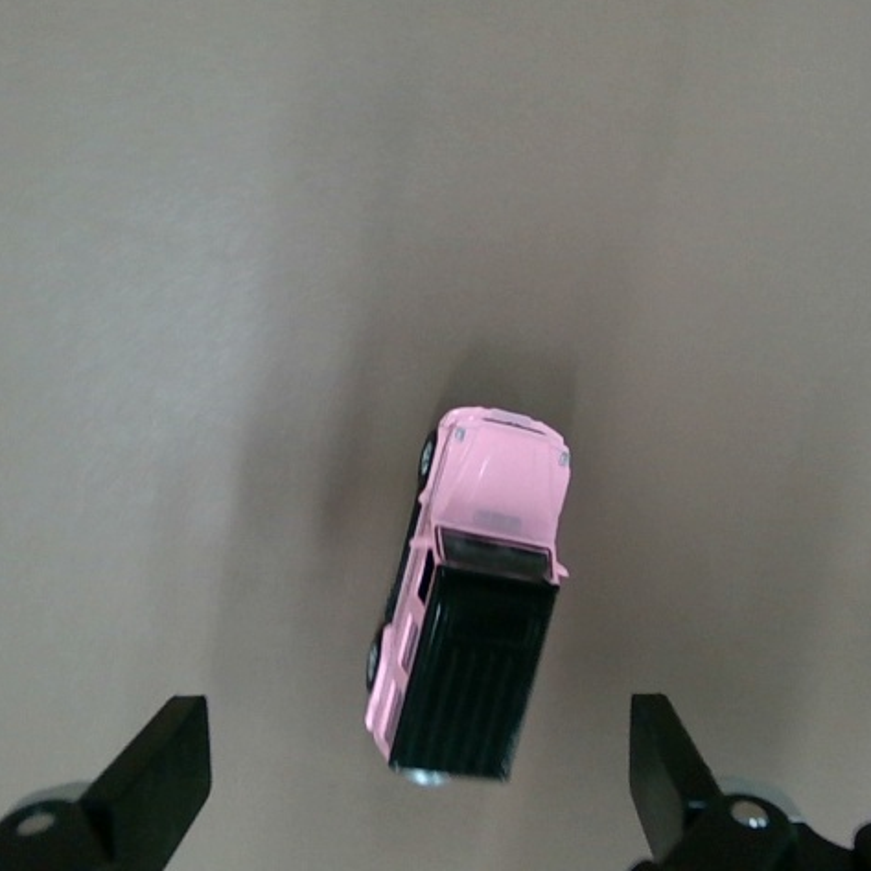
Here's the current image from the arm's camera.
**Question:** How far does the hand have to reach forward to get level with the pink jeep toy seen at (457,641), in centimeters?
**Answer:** Close to 6.6 centimeters.

